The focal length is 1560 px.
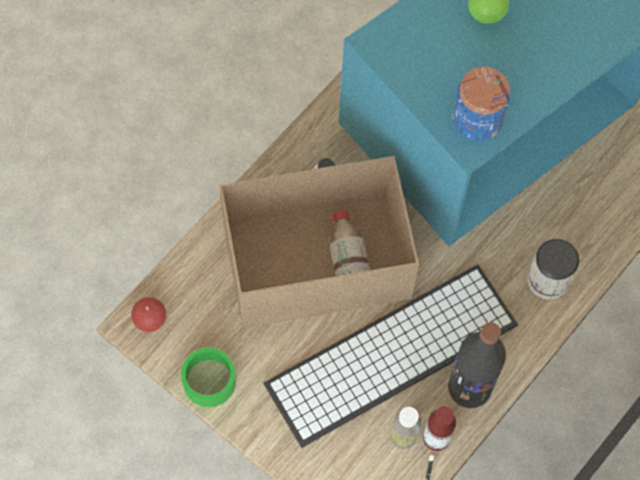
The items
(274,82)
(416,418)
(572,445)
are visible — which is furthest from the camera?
(274,82)

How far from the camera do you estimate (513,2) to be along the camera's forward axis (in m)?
2.590

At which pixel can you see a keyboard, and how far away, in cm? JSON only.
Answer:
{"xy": [386, 356], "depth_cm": 267.1}

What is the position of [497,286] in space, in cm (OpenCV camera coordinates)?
(31.2, 8.2, 273.7)

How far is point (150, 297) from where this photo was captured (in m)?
2.670

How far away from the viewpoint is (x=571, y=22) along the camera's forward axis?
257.8 centimetres

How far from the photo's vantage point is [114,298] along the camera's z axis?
352.7 cm

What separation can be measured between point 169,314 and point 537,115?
72.2 centimetres

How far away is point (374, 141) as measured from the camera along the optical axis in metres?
2.746

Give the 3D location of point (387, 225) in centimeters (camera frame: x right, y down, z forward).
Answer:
(12.0, -2.6, 277.3)

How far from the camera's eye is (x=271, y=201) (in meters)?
2.710

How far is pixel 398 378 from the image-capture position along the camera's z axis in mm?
2653

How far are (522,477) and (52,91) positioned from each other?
142.5 centimetres

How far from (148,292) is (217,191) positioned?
93.3 centimetres

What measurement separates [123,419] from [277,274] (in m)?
0.844

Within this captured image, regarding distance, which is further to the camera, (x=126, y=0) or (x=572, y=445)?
(x=126, y=0)

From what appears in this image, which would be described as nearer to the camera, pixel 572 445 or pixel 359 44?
pixel 359 44

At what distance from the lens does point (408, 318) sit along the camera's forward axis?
2697mm
